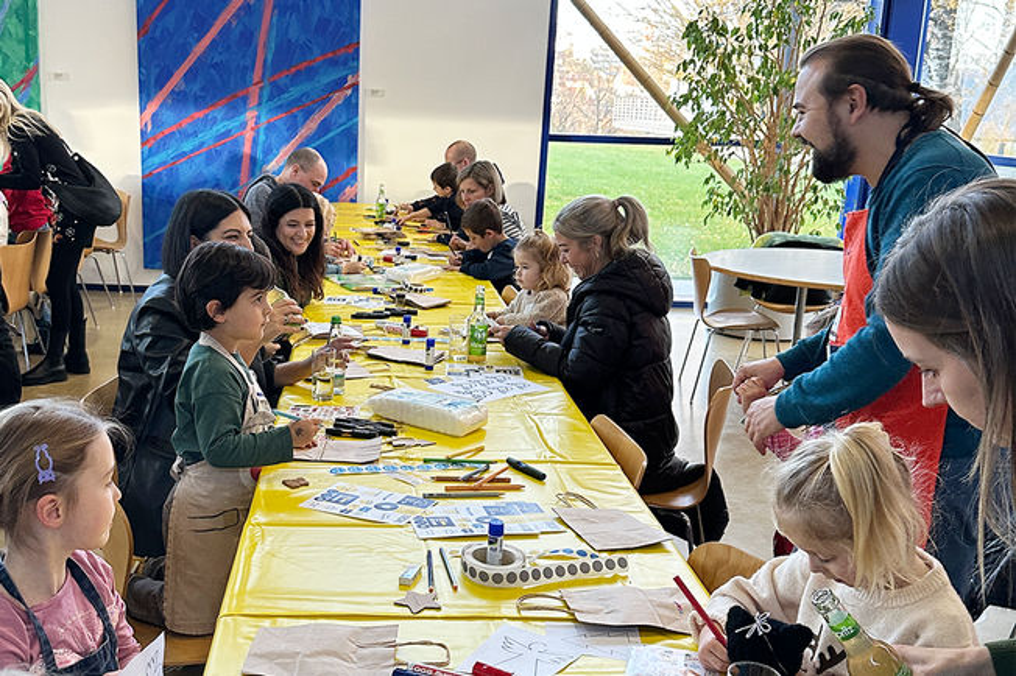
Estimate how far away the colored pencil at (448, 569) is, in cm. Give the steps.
Opposite edges: (440, 547), (457, 591)
Physical size parallel to the image plane ≈ 10.0 cm
Size in the image = √((457 − 440)² + (591 − 547)²) = 47 px
Focal length ≈ 1030 px
Distance = focal length × physical size ÷ size in the image = 1030 × 10.0 ÷ 47 = 219.1 cm
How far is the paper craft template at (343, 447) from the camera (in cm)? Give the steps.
Opposite edges: (293, 450), (381, 453)
Physical size parallel to the image plane ≈ 23.9 cm
Size in the image = √((381 − 293)² + (453 − 450)²) = 88 px
Distance = focal length × physical size ÷ size in the image = 1030 × 23.9 ÷ 88 = 279.7 cm
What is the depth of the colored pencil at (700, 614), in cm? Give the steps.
Opposite edges: (674, 576), (726, 644)
Physical size parallel to the image plane ≈ 15.5 cm
Size in the image = √((726 − 674)² + (644 − 576)²) = 86 px
Distance = focal length × physical size ÷ size in the image = 1030 × 15.5 ÷ 86 = 185.6 cm
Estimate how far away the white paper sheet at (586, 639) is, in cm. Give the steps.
Opposite edges: (545, 633), (641, 642)
Physical size parallel to the image plane ≈ 18.0 cm
Size in the image = √((641 − 545)² + (642 − 633)²) = 96 px
Distance = focal length × physical size ÷ size in the image = 1030 × 18.0 ÷ 96 = 193.1 cm
